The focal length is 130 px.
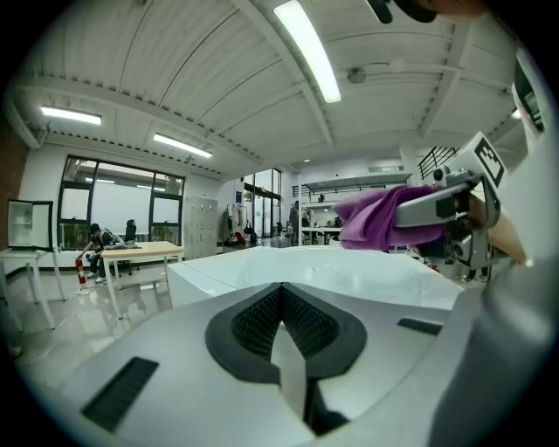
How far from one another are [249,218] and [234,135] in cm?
353.8

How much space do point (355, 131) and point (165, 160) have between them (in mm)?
4771

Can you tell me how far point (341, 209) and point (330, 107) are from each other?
7.921ft

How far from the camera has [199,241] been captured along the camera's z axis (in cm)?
343.3

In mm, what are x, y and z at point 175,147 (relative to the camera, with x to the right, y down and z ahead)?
(-2546, -1778, 2455)

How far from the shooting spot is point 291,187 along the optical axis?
5.660 metres

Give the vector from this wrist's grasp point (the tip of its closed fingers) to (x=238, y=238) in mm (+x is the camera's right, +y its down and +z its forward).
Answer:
(-1582, 661, 4778)

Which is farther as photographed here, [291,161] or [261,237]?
[261,237]

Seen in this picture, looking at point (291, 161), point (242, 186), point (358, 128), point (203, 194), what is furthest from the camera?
point (242, 186)

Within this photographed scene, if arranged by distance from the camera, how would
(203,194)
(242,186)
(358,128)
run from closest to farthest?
(358,128) < (203,194) < (242,186)

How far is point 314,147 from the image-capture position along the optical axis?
8.977ft

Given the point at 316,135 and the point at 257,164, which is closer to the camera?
the point at 316,135

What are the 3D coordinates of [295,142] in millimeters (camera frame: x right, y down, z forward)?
(352, -1749, 2711)

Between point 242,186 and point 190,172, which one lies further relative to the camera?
point 242,186

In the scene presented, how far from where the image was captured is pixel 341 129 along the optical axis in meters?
2.138

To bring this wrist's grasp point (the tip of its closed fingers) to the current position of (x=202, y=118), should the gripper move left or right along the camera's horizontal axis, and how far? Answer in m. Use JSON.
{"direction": "left", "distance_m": 1.363}

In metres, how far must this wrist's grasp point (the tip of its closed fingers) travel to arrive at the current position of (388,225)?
0.114

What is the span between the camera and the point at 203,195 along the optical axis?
3.704 m

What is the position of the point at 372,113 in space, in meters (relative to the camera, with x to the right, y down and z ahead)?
(1.557, -1.795, 1.581)

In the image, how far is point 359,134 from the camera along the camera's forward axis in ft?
7.245

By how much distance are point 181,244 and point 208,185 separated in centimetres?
217.2

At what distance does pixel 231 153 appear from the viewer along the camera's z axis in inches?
109.73

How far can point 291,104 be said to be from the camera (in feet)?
5.366

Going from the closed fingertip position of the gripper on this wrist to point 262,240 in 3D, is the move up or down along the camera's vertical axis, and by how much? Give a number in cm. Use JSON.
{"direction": "down", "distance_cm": 85.2}

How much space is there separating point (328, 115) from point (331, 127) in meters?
0.342

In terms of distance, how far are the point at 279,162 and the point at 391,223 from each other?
11.383 feet

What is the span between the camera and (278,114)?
1.869 m
